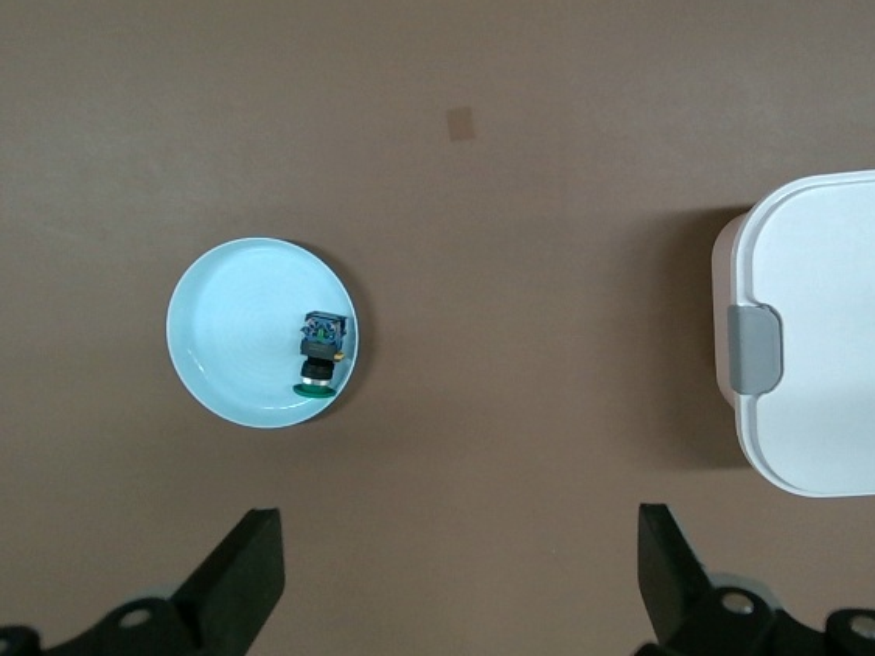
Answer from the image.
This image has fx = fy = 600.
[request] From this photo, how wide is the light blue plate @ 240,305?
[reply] The light blue plate @ 240,305 has a width of 18.4 cm.
